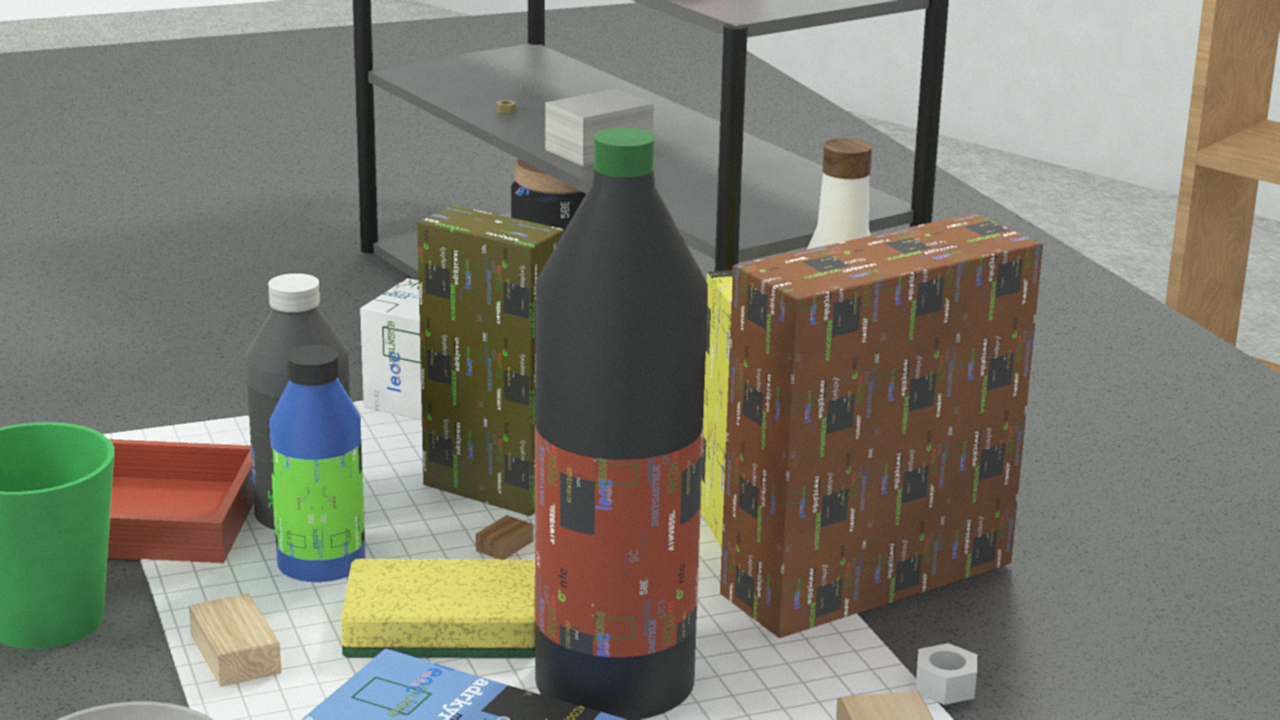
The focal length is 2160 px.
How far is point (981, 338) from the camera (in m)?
1.24
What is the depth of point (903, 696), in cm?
110.0
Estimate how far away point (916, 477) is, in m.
1.25
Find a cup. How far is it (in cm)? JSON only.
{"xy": [53, 532], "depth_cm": 117.8}
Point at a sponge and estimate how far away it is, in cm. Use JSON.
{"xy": [440, 608], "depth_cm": 120.7}
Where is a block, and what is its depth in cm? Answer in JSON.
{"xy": [592, 117], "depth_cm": 151.2}
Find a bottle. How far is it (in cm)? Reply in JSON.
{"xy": [317, 470], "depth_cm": 125.4}
